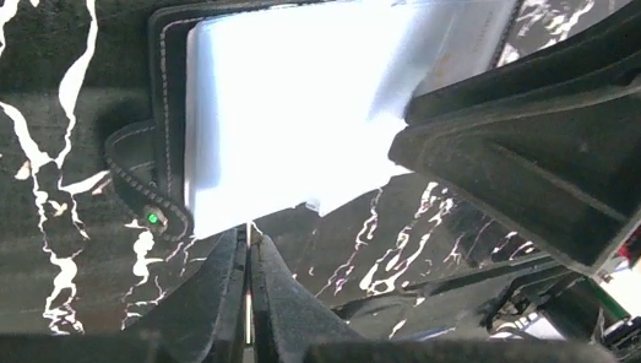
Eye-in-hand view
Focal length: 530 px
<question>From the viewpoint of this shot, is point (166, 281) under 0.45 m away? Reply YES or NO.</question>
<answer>YES.</answer>
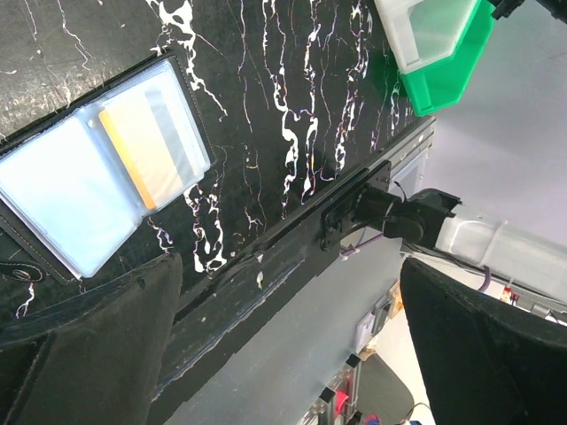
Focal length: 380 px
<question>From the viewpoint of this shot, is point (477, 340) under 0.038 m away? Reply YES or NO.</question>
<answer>NO.</answer>
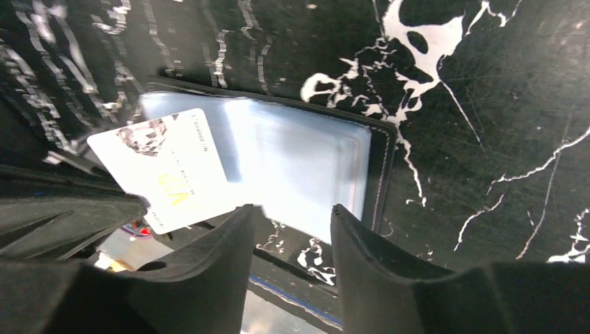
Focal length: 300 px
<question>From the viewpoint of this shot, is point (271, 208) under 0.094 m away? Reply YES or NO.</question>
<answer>NO.</answer>
